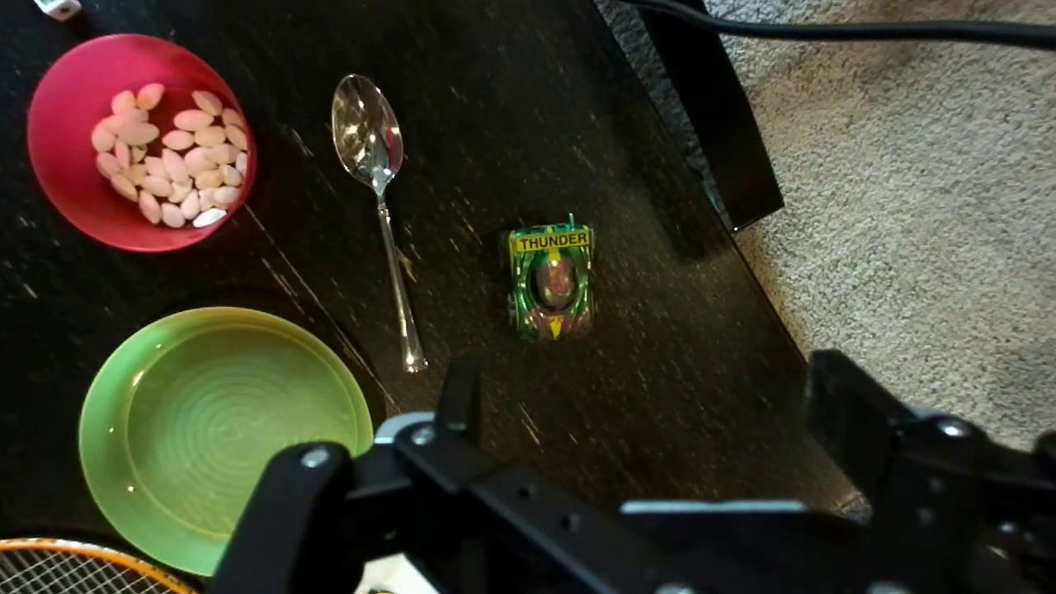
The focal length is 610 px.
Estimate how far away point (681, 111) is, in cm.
71.4
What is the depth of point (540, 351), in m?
0.431
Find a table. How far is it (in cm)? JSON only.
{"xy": [676, 338], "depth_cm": 43.9}
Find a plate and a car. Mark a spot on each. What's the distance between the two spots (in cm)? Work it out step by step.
Plate: pixel (223, 412), depth ≈ 41.3 cm
Car: pixel (552, 283), depth ≈ 37.9 cm
Offset across the image ≈ 23.9 cm
Depth offset = 41.3 - 37.9 = 3.4 cm
Total distance = sqrt(offset across the image^2 + depth offset^2) = sqrt(23.9^2 + 3.4^2) = 24.1 cm
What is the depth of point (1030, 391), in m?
0.908
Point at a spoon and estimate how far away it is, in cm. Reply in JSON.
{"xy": [393, 256], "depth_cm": 40.8}
